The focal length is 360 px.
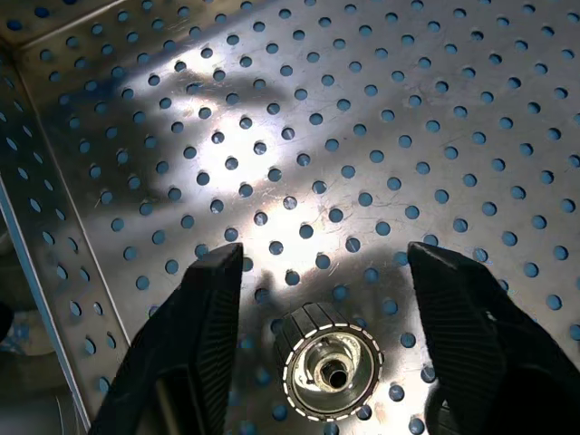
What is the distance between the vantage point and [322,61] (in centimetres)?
17.6

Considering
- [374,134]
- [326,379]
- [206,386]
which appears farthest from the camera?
[374,134]

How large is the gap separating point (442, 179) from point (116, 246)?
151 mm

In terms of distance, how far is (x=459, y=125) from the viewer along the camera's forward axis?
0.17m

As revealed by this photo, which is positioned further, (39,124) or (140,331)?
(39,124)

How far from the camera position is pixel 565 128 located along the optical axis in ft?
0.54

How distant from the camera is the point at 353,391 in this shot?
12.0 cm

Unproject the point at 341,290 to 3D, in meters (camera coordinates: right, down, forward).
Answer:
(0.025, 0.031, 0.154)

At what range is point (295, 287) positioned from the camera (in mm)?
155

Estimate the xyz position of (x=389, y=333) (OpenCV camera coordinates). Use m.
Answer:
(0.044, 0.048, 0.150)

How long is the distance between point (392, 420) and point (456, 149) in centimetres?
12.1

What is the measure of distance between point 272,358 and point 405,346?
56mm

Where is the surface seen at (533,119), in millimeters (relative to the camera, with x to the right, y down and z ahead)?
(118, -47, 166)

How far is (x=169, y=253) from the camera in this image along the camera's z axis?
6.29 inches

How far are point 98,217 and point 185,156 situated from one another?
49 millimetres

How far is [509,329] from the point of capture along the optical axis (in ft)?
0.21

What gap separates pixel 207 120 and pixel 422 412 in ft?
0.52

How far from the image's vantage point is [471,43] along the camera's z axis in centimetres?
17.4

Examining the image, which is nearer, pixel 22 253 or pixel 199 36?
pixel 22 253

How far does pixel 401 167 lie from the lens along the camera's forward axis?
0.16m

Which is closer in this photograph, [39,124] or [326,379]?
[326,379]

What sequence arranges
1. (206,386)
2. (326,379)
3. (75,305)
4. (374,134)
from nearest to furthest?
(206,386), (326,379), (75,305), (374,134)
